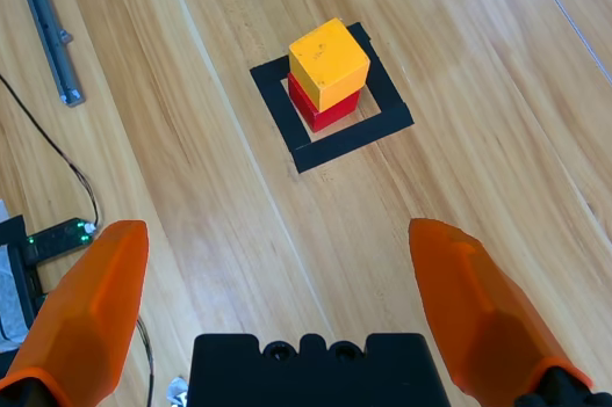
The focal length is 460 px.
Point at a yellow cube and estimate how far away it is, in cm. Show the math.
Position in the image: (329, 64)
Endpoints: (309, 34), (350, 95)
Apparent span = √((350 - 309)² + (95 - 34)²) = 73 px
Real span ≈ 5.2 cm
Depth = focal length × real span / apparent span = 460 × 5.2 / 73 = 32.8 cm
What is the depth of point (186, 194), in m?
0.375
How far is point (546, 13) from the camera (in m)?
0.374
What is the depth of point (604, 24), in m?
0.368
